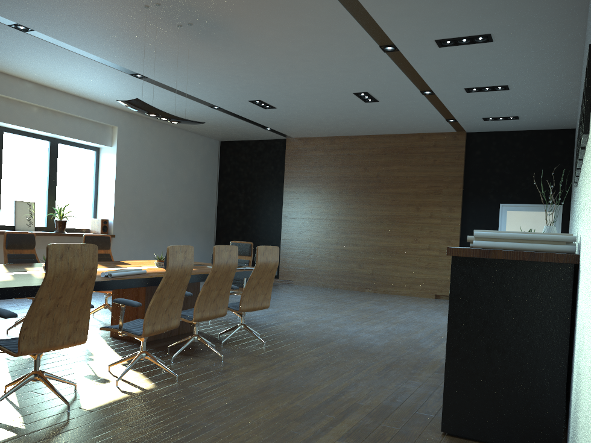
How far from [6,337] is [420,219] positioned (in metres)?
8.84

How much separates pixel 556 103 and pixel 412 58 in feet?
11.2

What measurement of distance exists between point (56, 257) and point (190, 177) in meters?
10.4

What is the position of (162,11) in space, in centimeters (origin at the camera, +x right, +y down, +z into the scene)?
(-151, -238, 620)

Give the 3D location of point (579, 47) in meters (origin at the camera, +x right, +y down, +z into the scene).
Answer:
(3.44, -2.11, 6.57)

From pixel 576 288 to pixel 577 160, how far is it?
1.59 meters

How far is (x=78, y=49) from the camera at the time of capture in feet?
25.3

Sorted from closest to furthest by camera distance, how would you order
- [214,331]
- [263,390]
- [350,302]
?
[263,390] < [214,331] < [350,302]

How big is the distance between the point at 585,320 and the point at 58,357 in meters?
4.50

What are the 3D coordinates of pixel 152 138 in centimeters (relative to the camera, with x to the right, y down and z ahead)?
(-329, -191, 1241)

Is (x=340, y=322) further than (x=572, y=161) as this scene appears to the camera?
No

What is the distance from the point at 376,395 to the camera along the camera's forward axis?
4.24 m

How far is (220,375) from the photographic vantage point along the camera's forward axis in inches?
181

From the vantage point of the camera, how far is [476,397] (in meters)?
3.35

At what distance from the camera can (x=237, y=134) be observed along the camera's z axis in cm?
1356

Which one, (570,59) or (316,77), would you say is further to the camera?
(316,77)

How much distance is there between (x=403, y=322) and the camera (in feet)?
26.7

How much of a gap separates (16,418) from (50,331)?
574mm

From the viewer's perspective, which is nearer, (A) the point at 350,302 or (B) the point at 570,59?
(B) the point at 570,59

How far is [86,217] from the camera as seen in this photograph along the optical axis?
11.4m

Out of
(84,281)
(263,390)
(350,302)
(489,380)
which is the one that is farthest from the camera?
(350,302)

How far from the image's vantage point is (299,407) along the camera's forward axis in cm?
385

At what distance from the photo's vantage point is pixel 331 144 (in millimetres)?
13157
